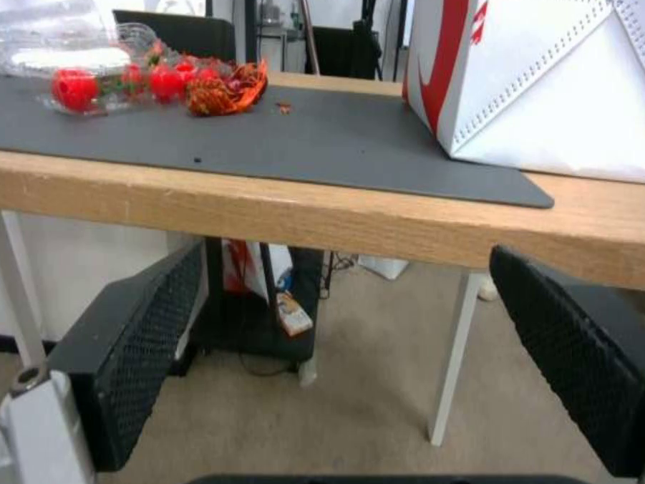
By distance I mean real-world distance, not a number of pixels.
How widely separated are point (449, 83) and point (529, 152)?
0.07 metres

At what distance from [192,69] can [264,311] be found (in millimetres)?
956

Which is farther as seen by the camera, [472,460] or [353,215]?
[472,460]

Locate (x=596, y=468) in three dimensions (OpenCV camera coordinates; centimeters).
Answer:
(81.4, 50.5, 104.0)

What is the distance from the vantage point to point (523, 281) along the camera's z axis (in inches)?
4.15

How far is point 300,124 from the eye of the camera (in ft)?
1.16

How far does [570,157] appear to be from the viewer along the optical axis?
0.27m

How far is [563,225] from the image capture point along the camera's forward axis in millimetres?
196

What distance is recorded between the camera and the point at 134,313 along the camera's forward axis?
0.08 meters

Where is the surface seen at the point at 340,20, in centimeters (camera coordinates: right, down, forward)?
(14.5, -130.2, 268.7)

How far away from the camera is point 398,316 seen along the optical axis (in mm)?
1505

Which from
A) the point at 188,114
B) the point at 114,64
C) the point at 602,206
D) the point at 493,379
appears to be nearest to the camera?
the point at 602,206

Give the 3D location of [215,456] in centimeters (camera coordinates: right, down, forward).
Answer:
(-29.8, 45.1, 97.2)

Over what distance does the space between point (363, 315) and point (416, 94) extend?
1143 millimetres

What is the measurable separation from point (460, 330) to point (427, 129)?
2.229 ft

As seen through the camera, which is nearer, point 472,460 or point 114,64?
point 114,64

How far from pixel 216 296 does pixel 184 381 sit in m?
0.25

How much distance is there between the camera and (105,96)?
1.112 ft

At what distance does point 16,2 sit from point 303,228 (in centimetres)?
103.7

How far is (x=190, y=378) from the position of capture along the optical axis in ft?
3.77

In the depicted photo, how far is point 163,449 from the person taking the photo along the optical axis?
3.181ft

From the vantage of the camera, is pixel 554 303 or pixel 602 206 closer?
pixel 554 303

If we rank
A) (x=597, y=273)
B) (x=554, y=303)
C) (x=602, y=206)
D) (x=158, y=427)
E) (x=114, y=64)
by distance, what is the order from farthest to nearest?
1. (x=158, y=427)
2. (x=114, y=64)
3. (x=602, y=206)
4. (x=597, y=273)
5. (x=554, y=303)
